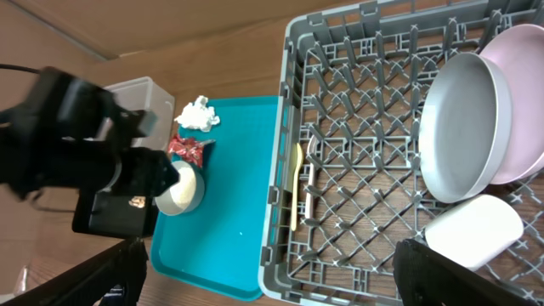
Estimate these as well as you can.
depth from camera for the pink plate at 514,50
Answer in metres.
0.326
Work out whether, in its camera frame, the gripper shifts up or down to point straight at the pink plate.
up
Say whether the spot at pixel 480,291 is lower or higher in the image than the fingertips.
lower
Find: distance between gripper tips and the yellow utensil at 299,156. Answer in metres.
0.416
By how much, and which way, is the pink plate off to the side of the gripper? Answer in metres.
right 0.291
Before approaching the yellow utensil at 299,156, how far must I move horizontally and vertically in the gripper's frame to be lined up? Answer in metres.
right 0.052, down 0.148
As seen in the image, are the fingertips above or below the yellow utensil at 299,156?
below
